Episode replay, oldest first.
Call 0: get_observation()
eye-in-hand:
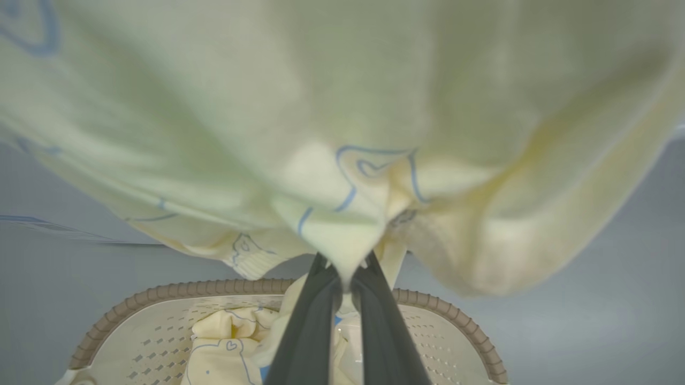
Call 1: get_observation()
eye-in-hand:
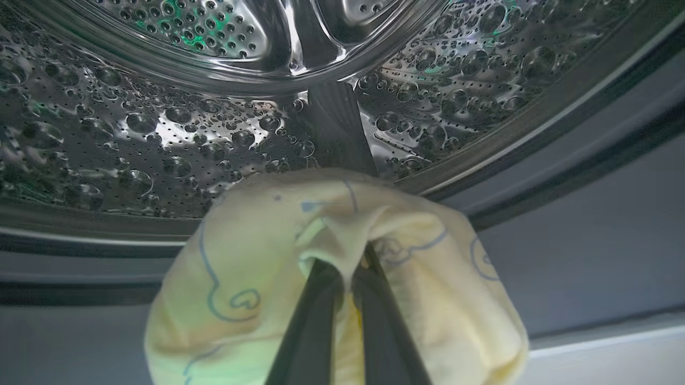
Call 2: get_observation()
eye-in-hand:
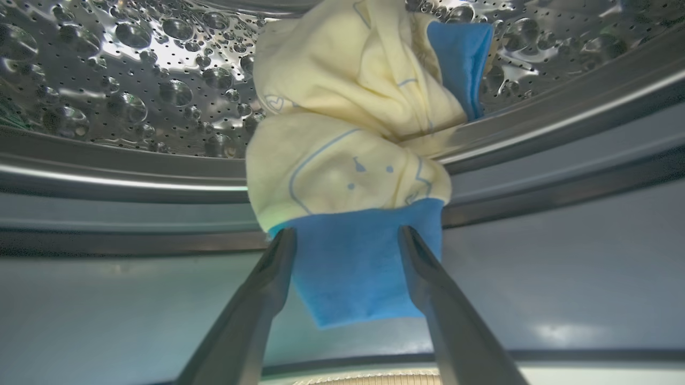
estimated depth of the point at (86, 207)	10.4cm.
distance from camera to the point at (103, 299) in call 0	28.5cm.
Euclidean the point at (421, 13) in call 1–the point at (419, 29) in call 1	1.5cm.
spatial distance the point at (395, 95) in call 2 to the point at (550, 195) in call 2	7.5cm.
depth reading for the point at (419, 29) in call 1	27.0cm.
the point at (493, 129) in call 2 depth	11.2cm.
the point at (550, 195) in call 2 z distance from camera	9.4cm.
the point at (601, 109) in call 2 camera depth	8.6cm.
